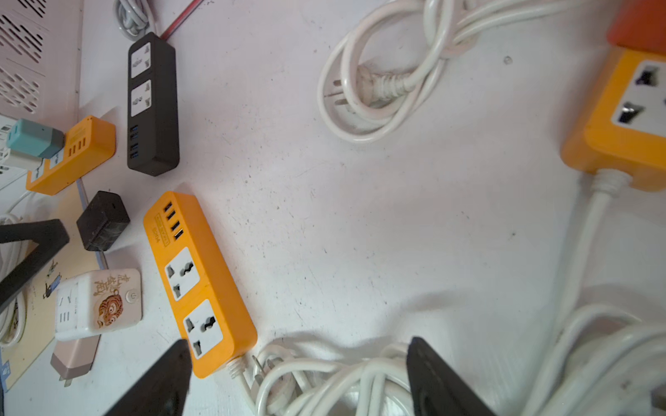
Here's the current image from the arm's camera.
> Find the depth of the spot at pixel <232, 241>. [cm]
By my estimate, the spot at pixel <232, 241> is 26.6 centimetres from the camera.
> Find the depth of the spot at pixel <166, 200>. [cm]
By my estimate, the spot at pixel <166, 200> is 26.3 centimetres from the camera.
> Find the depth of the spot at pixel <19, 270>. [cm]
By my estimate, the spot at pixel <19, 270> is 16.3 centimetres from the camera.
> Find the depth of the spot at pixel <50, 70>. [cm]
By my estimate, the spot at pixel <50, 70> is 36.8 centimetres from the camera.
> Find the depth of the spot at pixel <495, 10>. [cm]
By my estimate, the spot at pixel <495, 10> is 20.4 centimetres from the camera.
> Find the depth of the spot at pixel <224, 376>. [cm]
By my estimate, the spot at pixel <224, 376> is 24.6 centimetres from the camera.
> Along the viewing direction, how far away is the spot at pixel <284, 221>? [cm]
The camera sees the spot at pixel <284, 221> at a depth of 25.0 centimetres.
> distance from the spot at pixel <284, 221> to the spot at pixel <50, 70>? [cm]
The spot at pixel <50, 70> lies at a distance from the spot at pixel <284, 221> of about 45.0 centimetres.
